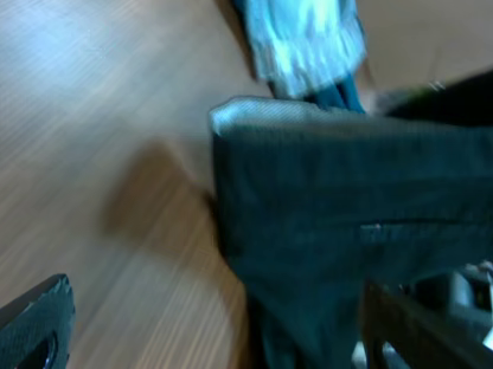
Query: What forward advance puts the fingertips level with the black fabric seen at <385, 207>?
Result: 13.2 cm along the approach axis.
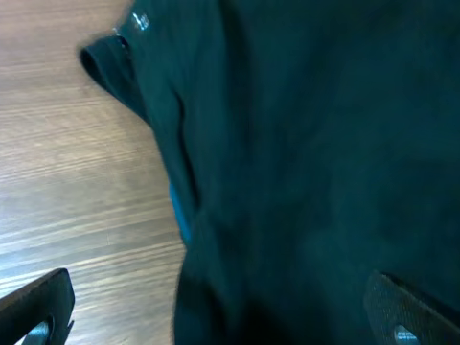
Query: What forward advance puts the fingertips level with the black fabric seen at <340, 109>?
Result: 12.0 cm along the approach axis.
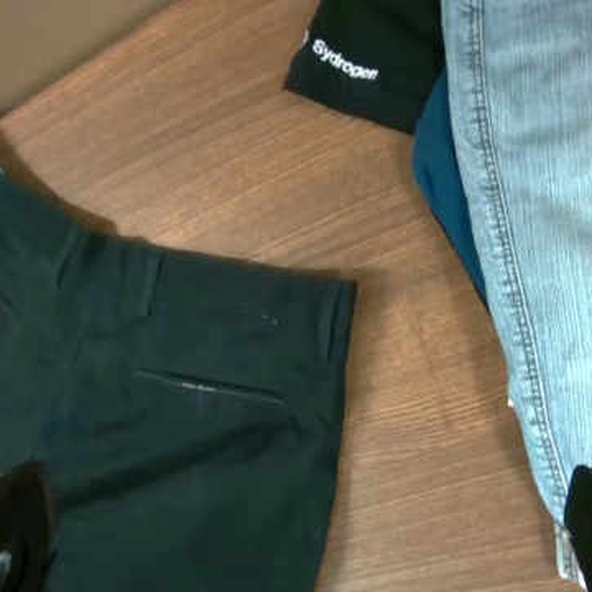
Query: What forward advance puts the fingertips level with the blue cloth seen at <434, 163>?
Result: 26.4 cm along the approach axis.
